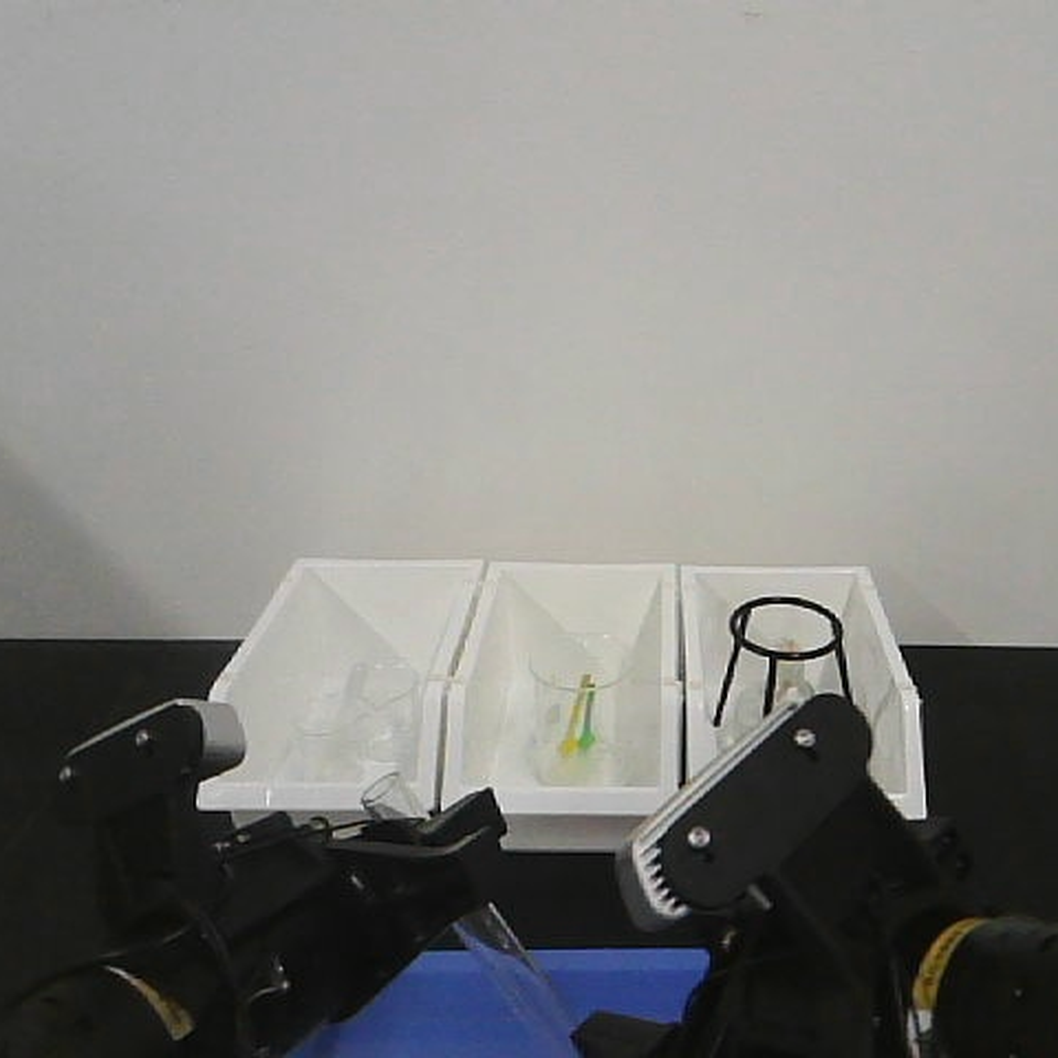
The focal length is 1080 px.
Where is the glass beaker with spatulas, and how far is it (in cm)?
(578, 717), 81.5 cm
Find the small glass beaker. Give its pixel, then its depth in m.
(342, 715), 0.879 m
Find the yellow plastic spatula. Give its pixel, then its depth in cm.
(571, 741), 82.4 cm
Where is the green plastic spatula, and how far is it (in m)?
(587, 739), 0.828 m
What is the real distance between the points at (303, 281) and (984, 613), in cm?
64.6
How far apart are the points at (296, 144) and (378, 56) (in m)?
0.093
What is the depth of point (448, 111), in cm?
81.0
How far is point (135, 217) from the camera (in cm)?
84.7
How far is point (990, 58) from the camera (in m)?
0.790
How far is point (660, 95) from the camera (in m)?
0.799
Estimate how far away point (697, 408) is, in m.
0.903
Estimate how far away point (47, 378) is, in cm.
89.9
